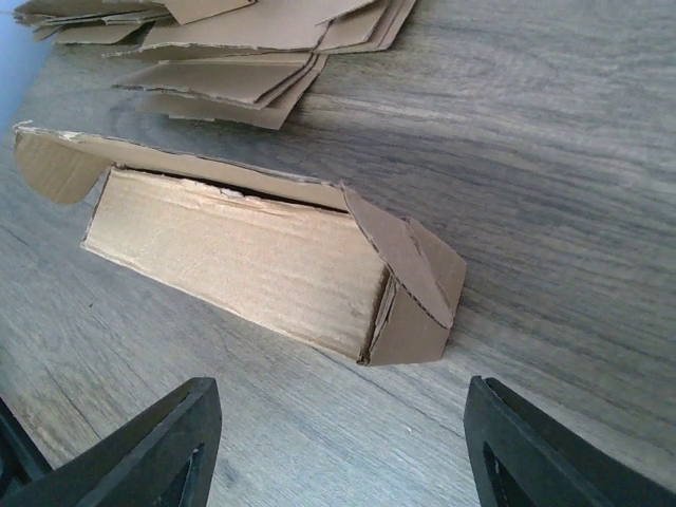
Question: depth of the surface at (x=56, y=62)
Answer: 516 mm.

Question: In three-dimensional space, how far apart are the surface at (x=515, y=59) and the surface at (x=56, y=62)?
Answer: 550 mm.

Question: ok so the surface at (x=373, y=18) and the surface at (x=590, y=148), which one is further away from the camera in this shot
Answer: The surface at (x=373, y=18).

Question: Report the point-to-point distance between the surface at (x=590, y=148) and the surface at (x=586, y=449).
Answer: 194 mm.

